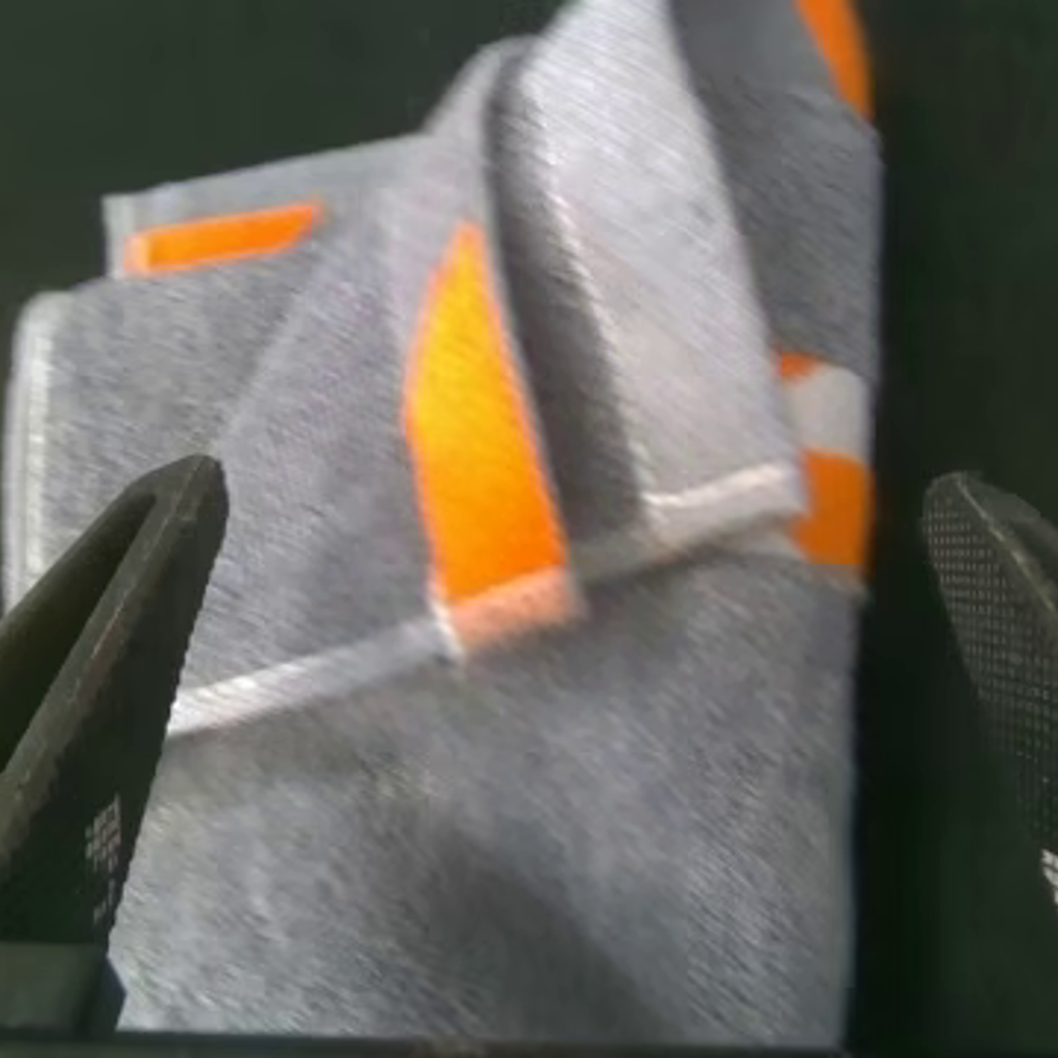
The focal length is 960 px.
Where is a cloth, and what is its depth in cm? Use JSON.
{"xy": [504, 339], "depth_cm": 13.1}
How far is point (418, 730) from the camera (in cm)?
14.9
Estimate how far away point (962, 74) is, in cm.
17.6
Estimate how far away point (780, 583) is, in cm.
13.7
